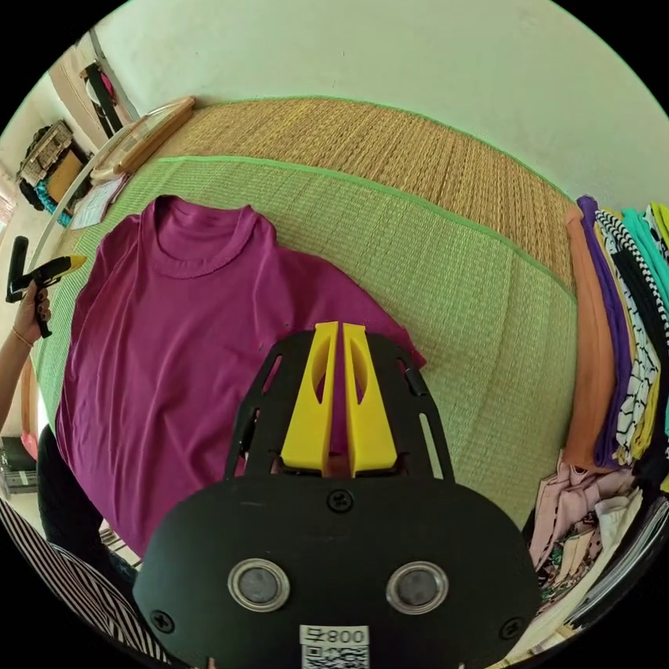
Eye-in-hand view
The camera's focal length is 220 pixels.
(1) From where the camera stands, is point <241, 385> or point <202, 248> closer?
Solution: That's point <241, 385>.
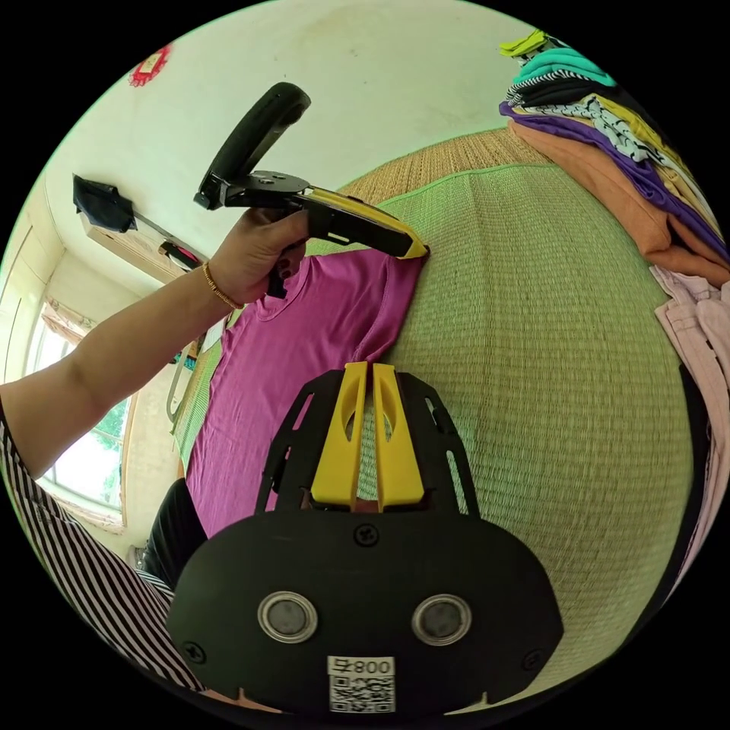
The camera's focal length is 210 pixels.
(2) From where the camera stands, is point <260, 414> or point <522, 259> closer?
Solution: That's point <522, 259>.
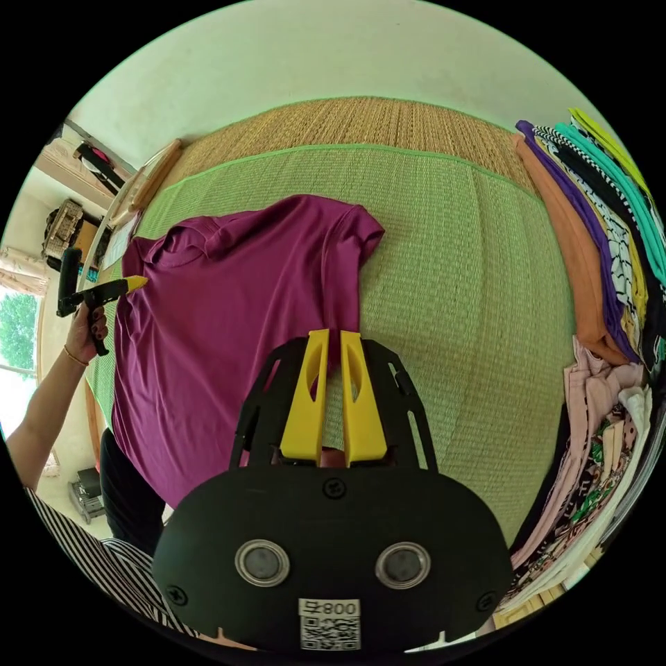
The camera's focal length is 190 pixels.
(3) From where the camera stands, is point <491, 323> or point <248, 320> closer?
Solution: That's point <491, 323>.
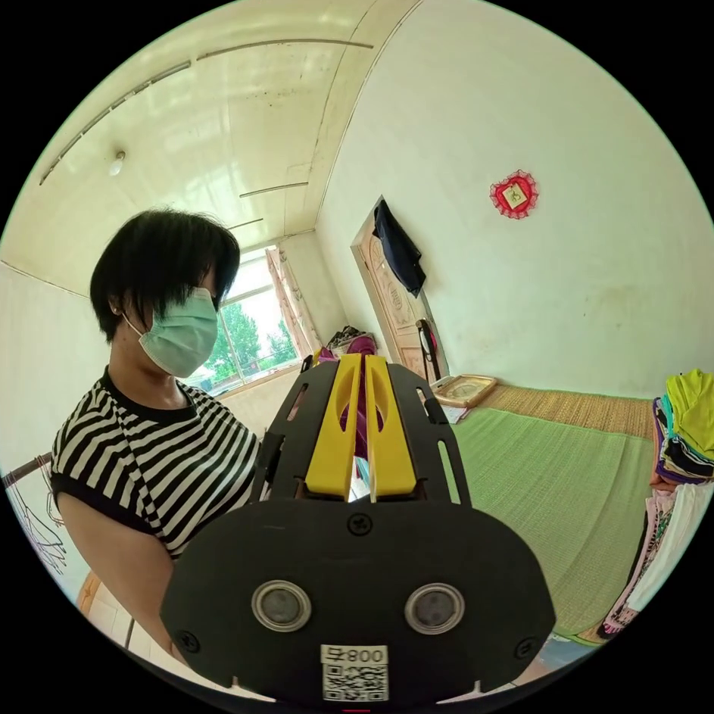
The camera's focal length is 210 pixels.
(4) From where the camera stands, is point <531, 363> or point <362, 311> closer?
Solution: That's point <531, 363>.
